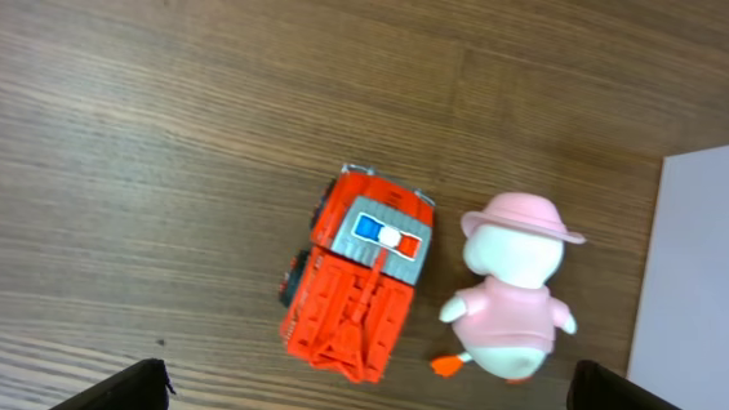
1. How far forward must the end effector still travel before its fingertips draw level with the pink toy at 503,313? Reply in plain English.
Around 109 mm to go.
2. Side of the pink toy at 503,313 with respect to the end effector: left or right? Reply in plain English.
Right, as far as I can tell.
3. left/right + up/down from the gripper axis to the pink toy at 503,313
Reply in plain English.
You'd move 71 mm right and 63 mm down.
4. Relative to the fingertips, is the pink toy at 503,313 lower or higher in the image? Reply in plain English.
The pink toy at 503,313 is higher in the image.
